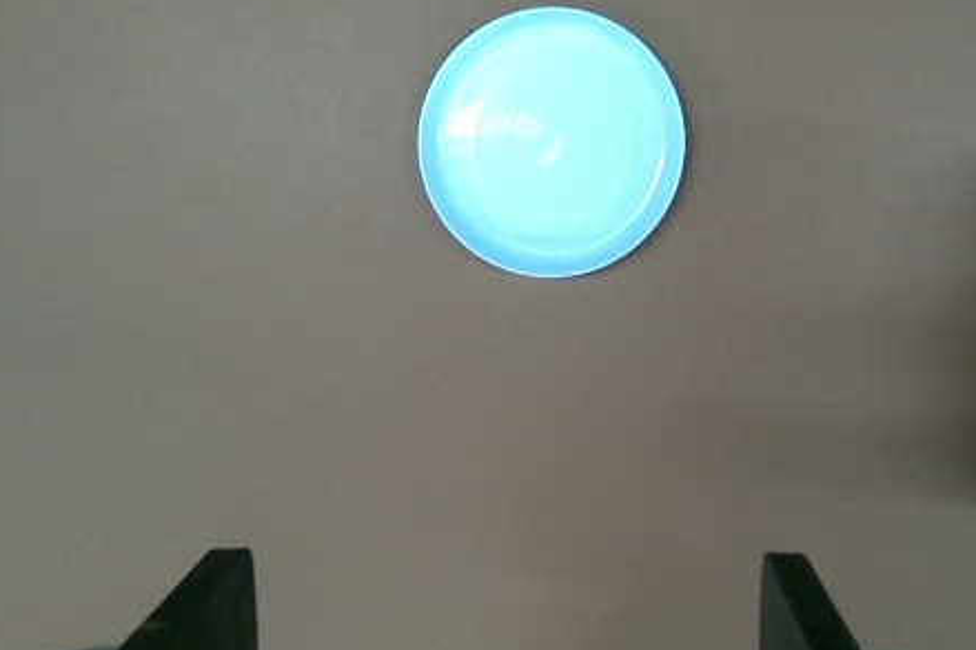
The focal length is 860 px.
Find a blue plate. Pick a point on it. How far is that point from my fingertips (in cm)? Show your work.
Where the fingertips would meet: at (507, 600), depth ≈ 16.4 cm
Blue plate: at (551, 143), depth ≈ 60.9 cm
Forward = object depth - fingertip depth = 60.9 - 16.4 = 44.5 cm
Right of the fingertips ≈ 0.3 cm
Down from the fingertips ≈ -15.6 cm
Distance = √(forward² + right² + down²) = √(44.5² + 0.3² + (-15.6)²) = 47.2 cm
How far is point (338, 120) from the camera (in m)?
0.623
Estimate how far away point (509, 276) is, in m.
0.624
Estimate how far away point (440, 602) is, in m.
0.652
